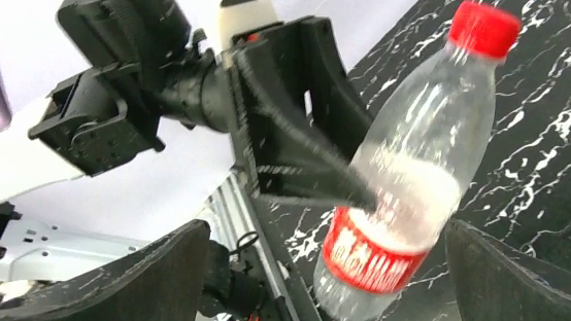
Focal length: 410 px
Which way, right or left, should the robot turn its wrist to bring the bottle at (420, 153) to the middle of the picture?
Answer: Right.
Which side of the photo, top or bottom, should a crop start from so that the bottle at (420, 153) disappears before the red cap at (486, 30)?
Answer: Bottom.
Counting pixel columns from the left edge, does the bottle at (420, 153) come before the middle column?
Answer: No.
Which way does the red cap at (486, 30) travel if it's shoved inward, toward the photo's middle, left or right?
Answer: Left.
